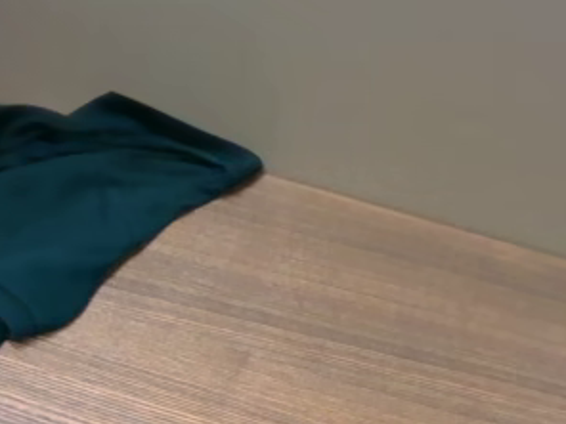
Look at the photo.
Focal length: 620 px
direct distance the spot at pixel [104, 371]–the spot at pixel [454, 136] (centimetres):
37.9
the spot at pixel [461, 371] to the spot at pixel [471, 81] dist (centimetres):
26.9
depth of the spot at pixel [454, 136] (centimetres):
57.2
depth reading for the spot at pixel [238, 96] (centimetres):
60.8
